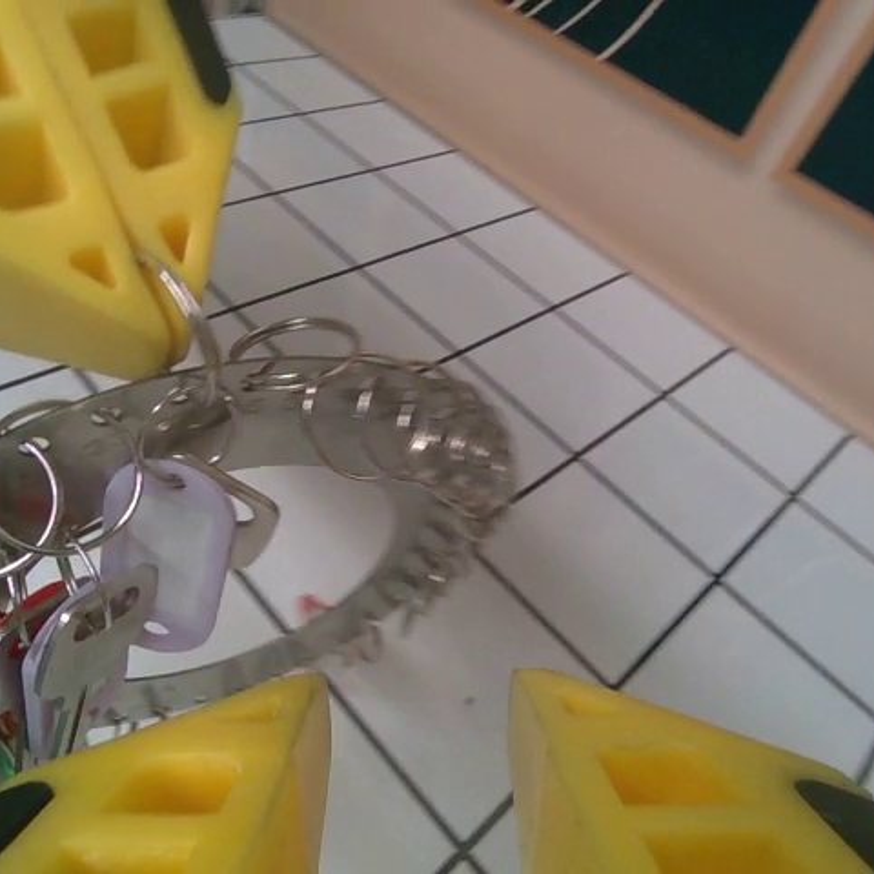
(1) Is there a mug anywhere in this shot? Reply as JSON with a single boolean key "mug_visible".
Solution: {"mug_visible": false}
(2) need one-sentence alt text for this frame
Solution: Yellow gripper fingers around a large metal ring strung with smaller rings, keys and tags over a white surface.
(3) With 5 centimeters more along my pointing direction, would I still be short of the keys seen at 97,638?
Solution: No
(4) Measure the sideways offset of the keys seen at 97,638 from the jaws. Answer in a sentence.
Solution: For the fingers to line up with the keys seen at 97,638, the hand should shift 5.4 centimeters to the left.
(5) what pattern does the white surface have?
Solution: grid of dark lines
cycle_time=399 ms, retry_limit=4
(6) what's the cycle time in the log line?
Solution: 399 ms
